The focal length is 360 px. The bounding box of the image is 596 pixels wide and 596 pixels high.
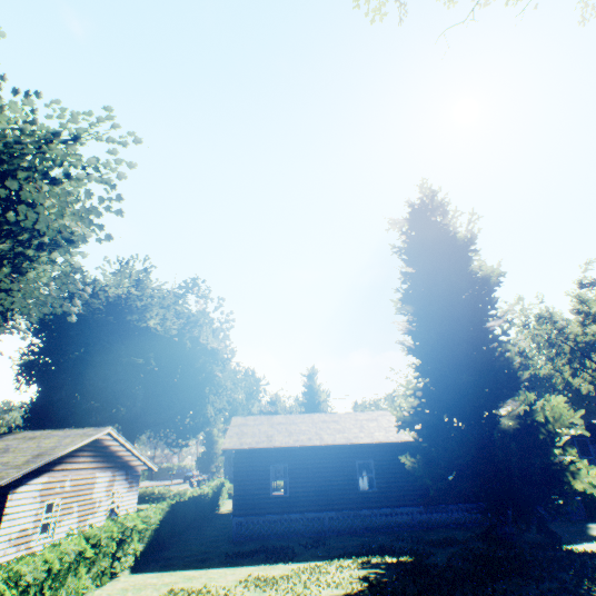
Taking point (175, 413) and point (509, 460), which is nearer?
point (509, 460)

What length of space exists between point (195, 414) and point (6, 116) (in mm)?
35671

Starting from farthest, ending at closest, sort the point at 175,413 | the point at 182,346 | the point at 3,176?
the point at 175,413
the point at 182,346
the point at 3,176

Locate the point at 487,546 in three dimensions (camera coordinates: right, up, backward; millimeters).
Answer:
(8442, -11040, -16324)

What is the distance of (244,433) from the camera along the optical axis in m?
22.5

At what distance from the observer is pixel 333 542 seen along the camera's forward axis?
18338 mm

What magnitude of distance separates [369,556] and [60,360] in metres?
32.3

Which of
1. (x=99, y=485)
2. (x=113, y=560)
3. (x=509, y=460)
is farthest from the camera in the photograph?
(x=99, y=485)

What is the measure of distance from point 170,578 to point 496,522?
47.8 feet

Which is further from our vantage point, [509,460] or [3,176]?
[509,460]

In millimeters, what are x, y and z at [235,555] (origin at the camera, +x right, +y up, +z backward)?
(-2871, -11742, -16667)

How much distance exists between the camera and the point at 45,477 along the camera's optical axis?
1588 cm

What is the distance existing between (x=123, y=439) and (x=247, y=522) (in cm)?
847

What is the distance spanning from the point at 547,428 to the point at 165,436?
3504cm

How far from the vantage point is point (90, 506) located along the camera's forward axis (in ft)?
61.2

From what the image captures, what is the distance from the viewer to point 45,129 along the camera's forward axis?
11659 mm

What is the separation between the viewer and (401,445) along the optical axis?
21.8 meters

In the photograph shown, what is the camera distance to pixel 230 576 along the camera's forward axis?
45.2 feet

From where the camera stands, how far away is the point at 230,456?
222 ft

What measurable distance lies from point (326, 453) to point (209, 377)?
692 inches

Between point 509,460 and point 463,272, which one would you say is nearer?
point 509,460

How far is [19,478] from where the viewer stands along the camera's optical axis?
1461 centimetres

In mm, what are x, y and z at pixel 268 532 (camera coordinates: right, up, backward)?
(-1592, -12623, -19681)
